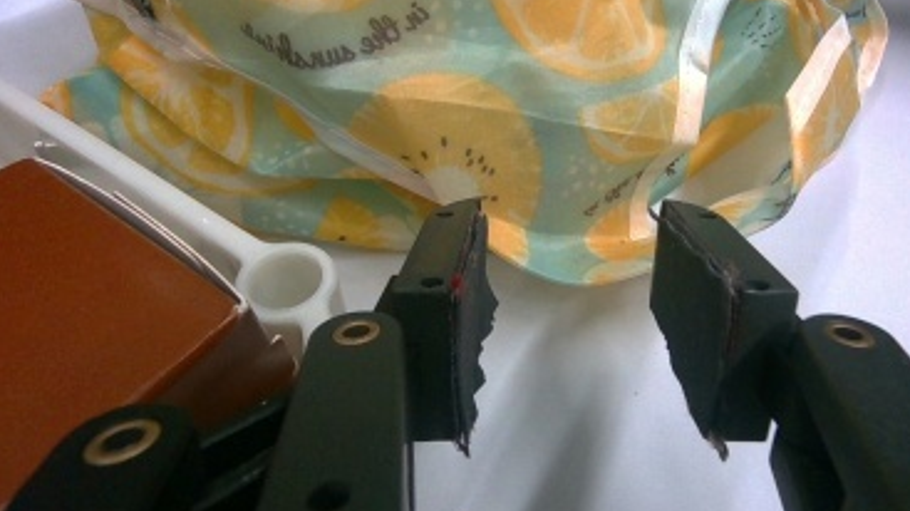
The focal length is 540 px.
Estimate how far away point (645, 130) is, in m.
0.10
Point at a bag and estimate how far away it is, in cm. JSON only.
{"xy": [492, 80], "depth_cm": 9.4}
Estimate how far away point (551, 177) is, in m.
0.10
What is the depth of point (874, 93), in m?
0.21
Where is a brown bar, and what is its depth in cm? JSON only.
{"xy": [95, 291], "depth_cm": 6.0}
